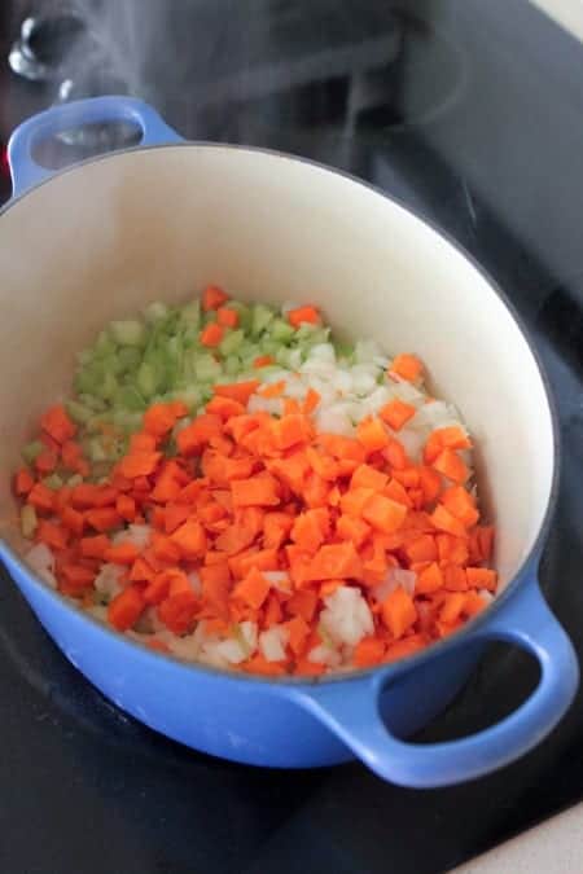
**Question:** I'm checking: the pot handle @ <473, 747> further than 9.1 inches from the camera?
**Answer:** yes

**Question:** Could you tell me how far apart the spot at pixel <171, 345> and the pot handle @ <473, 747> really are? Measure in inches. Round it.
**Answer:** 11

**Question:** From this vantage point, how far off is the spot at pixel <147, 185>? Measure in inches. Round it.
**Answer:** 28

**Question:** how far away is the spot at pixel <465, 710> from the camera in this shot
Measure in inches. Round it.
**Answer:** 25

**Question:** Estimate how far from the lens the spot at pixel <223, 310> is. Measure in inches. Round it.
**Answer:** 29

